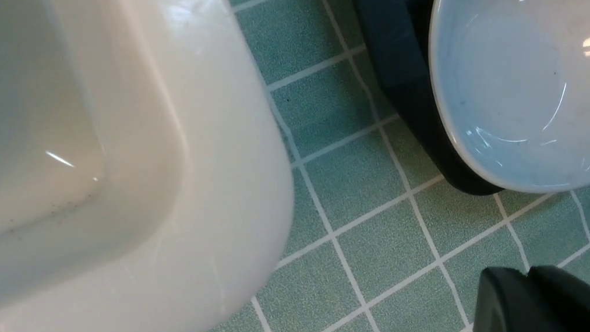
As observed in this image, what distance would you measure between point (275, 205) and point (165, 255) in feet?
0.075

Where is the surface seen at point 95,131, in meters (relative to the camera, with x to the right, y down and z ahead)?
(-0.086, -0.015, 0.231)

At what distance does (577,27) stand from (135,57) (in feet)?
0.879

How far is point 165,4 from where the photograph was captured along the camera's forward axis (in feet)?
0.334

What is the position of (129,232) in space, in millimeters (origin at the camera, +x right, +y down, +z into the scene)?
(-32, 13, 105)

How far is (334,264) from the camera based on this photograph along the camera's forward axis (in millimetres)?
257

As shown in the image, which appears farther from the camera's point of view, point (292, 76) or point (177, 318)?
point (292, 76)

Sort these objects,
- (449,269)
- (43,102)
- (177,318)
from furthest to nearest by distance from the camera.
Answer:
(449,269) > (43,102) > (177,318)

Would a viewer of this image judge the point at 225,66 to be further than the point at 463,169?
No

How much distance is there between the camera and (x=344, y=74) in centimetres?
26.6

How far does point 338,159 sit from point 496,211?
0.097m

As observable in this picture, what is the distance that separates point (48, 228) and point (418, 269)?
0.571 ft

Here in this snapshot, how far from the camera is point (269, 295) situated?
24.7 cm

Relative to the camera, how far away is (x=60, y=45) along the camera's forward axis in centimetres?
23.0

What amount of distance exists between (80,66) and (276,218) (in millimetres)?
157

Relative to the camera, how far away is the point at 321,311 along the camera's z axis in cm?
25.3

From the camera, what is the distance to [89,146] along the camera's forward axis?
0.755ft

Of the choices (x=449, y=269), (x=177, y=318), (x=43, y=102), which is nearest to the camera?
(x=177, y=318)

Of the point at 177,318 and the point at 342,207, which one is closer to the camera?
the point at 177,318

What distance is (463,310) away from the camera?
0.275 m

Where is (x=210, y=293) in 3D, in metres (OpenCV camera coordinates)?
(-0.016, 0.024, 0.100)

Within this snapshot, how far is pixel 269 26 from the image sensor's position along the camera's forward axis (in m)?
0.257

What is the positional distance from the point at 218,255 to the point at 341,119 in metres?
0.172
